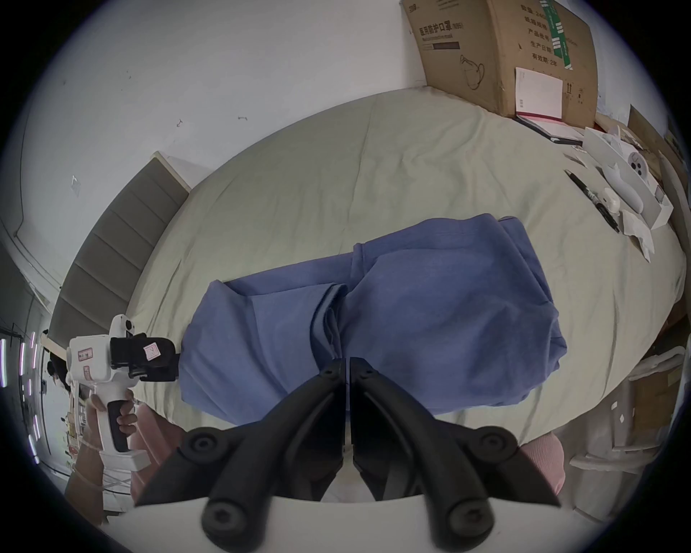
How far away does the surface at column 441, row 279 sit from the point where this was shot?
17.1 centimeters
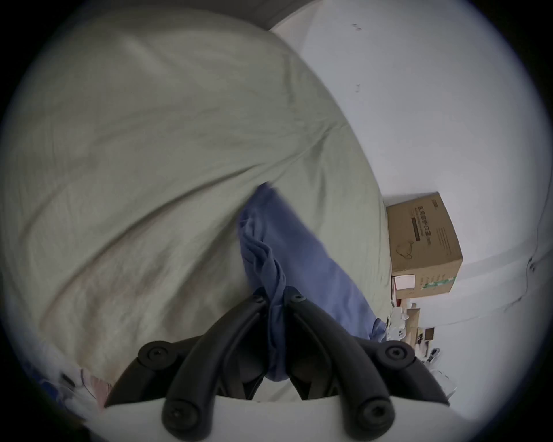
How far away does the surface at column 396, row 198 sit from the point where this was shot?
107.5 centimeters
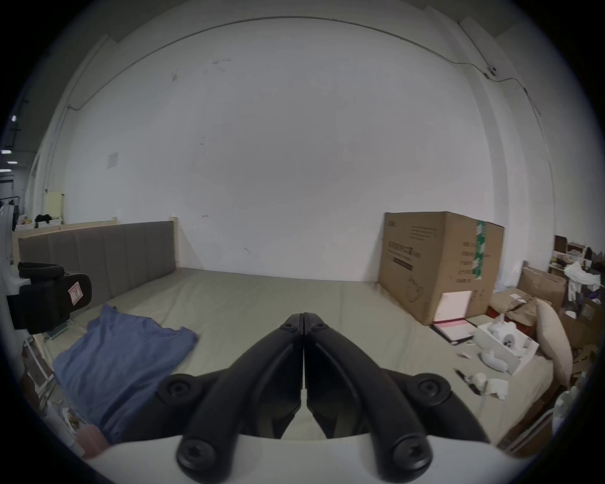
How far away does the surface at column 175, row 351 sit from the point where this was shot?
38.2 centimeters
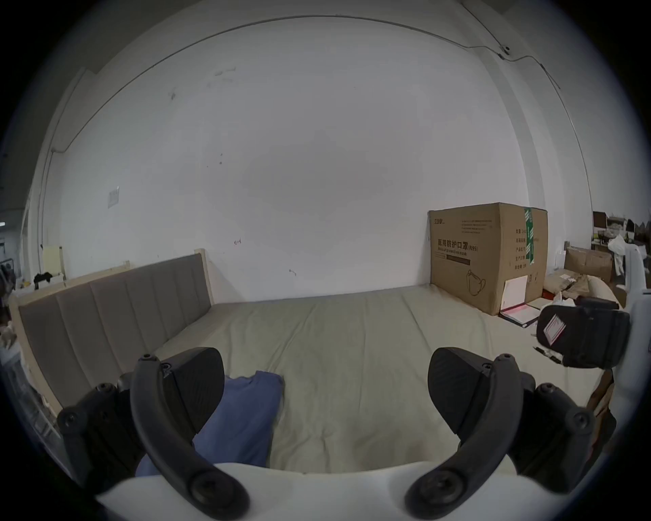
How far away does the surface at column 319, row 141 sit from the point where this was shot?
105.2 centimeters
